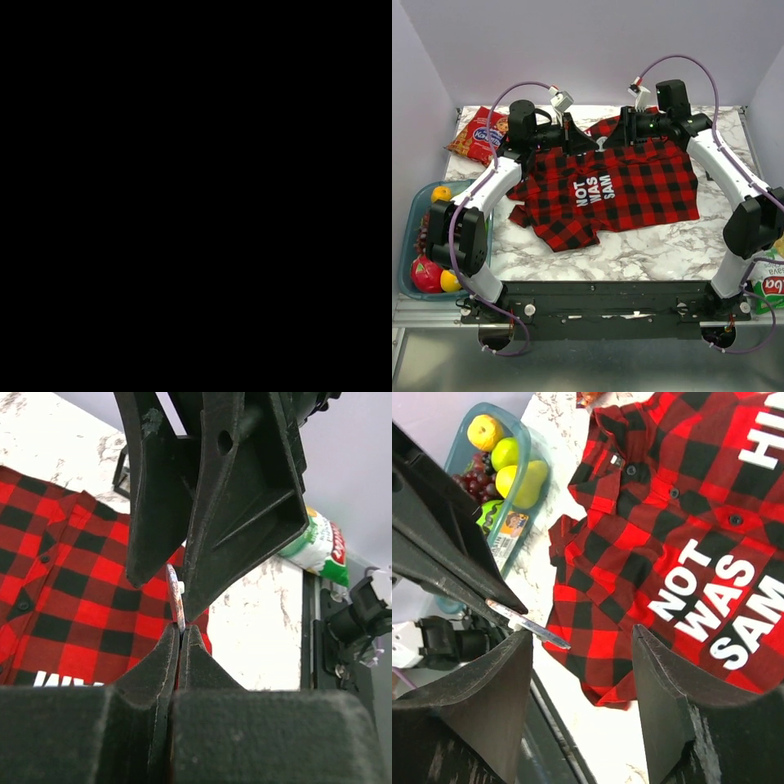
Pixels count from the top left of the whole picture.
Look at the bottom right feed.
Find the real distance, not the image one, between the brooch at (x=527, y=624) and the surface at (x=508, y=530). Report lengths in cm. 42.1cm
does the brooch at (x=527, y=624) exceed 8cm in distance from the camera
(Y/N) Y
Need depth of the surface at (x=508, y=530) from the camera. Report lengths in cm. 53.7cm
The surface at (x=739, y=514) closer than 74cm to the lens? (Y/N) Y
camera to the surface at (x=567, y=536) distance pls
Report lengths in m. 0.473m
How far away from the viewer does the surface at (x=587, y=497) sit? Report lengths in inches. 18.0in
